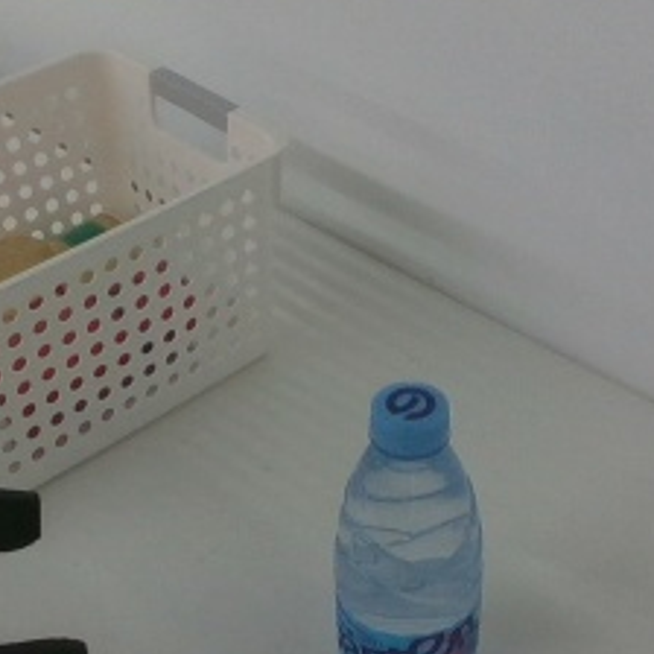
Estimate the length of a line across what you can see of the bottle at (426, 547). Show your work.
True size: about 5.9 cm
Endpoints: (337, 547), (480, 547)
Size in pixels = 480 - 337 = 143 px
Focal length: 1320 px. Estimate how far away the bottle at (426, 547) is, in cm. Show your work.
Distance from the camera = focal length * true size / size in pixels = 1320 * 5.9 / 143 = 54.5 cm
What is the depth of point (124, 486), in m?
0.728
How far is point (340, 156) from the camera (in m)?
0.860
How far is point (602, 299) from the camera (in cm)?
75.9
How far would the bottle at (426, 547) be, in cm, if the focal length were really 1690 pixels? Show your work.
Distance from the camera = focal length * true size / size in pixels = 1690 * 5.9 / 143 = 69.7 cm
